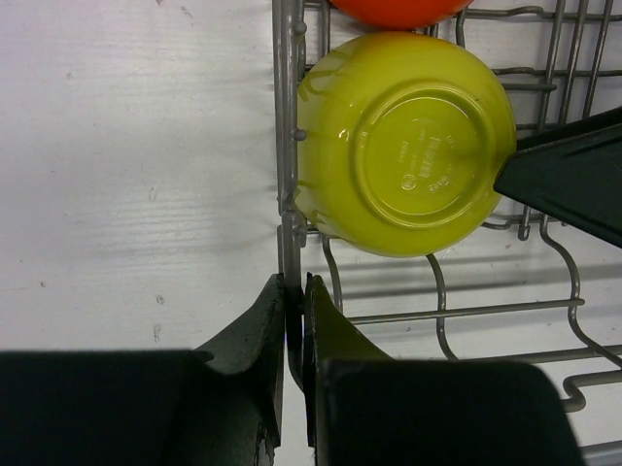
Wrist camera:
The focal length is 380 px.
the yellow-green bowl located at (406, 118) side relative to gripper (left/right):
Right
